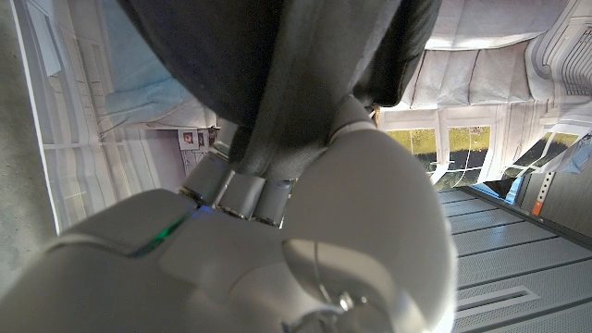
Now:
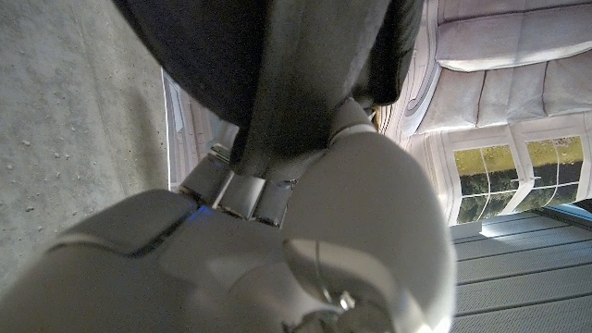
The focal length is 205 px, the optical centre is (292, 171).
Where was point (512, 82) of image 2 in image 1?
[447, 67]
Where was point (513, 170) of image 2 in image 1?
[434, 153]
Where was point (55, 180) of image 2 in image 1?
out of view
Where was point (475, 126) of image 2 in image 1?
[409, 107]
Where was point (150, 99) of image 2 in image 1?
[12, 22]
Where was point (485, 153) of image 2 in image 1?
[413, 135]
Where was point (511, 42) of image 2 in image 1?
[451, 23]
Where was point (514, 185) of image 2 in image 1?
[432, 167]
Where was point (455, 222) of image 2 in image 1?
hidden
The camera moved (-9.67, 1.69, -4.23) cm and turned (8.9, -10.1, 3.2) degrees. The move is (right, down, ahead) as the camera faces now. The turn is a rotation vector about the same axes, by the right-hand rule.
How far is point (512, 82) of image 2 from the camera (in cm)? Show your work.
Same point in image 1: (447, 67)
Lens distortion: small, but non-square pixels can throw off triangulation
Depth ≈ 59.9 cm
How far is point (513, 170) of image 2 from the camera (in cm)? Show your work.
Same point in image 1: (434, 153)
Lens distortion: small
With the camera's turn undone = (434, 153) rotated by (-8.9, 10.1, -3.2) degrees = (494, 174)
Parallax in x = 494 − 513 = -19 px
Pixels from centre = 494 − 292 = 202 px
Depth = (focal length × move right − pixels from centre × move ahead) / parallax = (205 × (-9.67) − 202 × (-4.23)) / (-19) = (-1982.35 − (-854.46)) / (-19) = -1127.89 / (-19) = 59.4 cm
